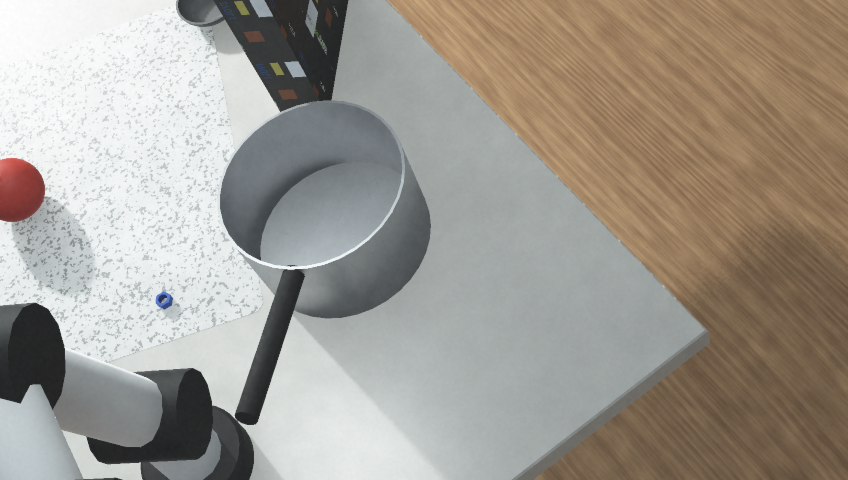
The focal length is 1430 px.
- Hey, which is nearer the camera, the spot at (74, 428) or the spot at (193, 165)?
- That would be the spot at (74, 428).
- does the pot at (319, 214) sit further than 0.88 meters away from the lens
(yes/no)
- Yes.
- If I'm looking through this camera, how far away is the spot at (131, 356), in metres? Roughly is fine.
- Close to 1.5 meters.
- The pot at (319, 214) from the spot at (752, 25), distance, in metres? Roughly is fine.
- It comes to 1.1 meters.
- Which of these two is further from the camera: the spot at (268, 285), the spot at (752, 25)?
- Farther: the spot at (752, 25)
- Could you work out the distance between the spot at (268, 285) and the spot at (74, 428), in metres? Roughly is fine.
- roughly 0.3 meters
